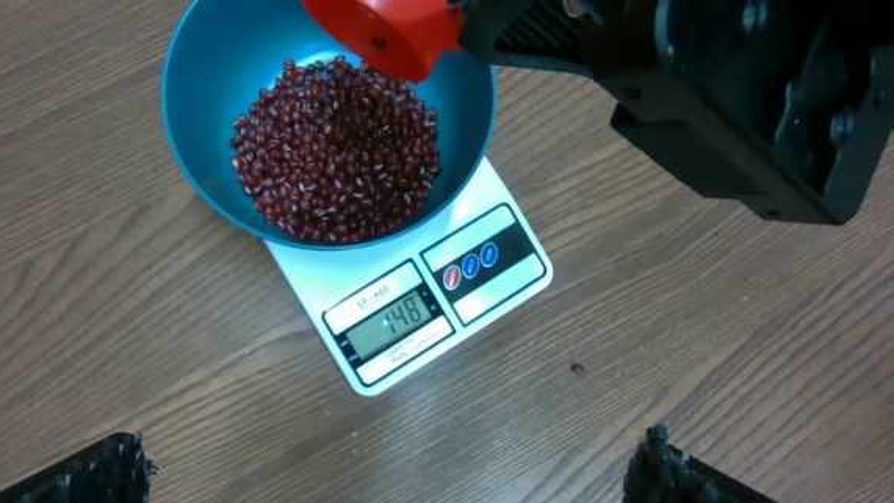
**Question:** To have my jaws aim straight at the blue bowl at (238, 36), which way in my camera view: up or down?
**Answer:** Up.

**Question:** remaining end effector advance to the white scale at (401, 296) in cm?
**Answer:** About 21.5 cm.

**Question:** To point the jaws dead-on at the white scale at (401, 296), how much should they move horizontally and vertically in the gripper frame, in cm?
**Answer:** 0.4 cm right, then 7.7 cm down.

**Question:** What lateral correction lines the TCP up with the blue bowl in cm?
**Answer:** 9.0 cm left.

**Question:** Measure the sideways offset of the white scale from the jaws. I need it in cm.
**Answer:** 0.4 cm right.

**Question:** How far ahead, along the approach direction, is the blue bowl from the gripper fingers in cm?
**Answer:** About 25.1 cm.

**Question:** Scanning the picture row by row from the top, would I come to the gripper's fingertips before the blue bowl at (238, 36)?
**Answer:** No.

